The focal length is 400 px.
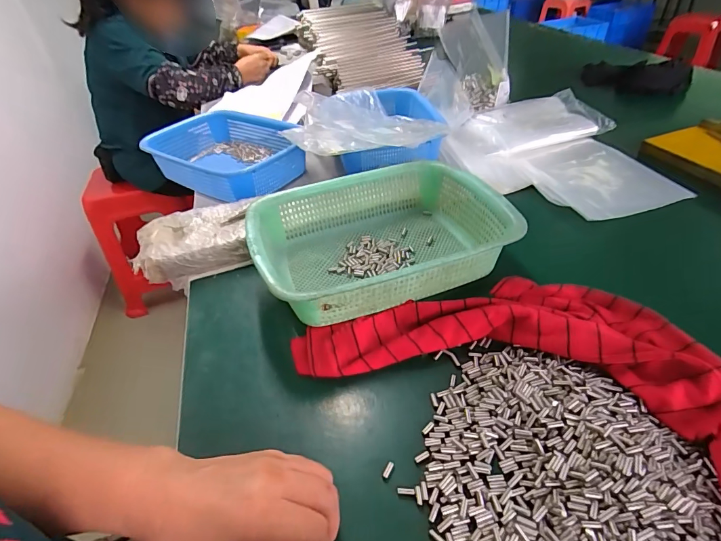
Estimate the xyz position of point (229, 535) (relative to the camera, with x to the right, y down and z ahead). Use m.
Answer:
(-0.080, 0.162, 0.241)

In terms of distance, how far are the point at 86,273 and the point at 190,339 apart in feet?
4.727

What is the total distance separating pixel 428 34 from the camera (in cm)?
149.9

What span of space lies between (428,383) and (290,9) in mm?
1877

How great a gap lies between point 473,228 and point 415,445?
11.52 inches

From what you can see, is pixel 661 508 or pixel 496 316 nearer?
pixel 661 508

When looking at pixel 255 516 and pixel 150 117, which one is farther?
pixel 150 117

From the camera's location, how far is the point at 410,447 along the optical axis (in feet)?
1.103

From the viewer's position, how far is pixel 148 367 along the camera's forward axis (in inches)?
56.29

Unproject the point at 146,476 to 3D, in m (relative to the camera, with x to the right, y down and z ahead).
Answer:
(-0.145, 0.140, 0.269)

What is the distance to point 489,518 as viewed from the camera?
289mm

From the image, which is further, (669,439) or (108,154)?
(108,154)

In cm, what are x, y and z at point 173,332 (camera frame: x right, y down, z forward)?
(-71.5, 23.8, 151.9)

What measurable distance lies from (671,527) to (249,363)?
1.203 ft

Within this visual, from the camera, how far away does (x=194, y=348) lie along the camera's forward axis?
1.448 feet

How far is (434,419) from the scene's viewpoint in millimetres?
353

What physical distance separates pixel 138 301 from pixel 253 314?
1.294 m

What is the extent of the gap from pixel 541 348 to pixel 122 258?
4.886ft

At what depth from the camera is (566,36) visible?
1343 millimetres

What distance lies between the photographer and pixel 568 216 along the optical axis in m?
0.576

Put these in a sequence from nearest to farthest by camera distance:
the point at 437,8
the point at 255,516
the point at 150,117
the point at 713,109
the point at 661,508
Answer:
the point at 255,516 < the point at 661,508 < the point at 713,109 < the point at 150,117 < the point at 437,8

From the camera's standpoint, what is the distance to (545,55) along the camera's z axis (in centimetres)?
140.8

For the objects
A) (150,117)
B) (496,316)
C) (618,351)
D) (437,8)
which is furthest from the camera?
(437,8)
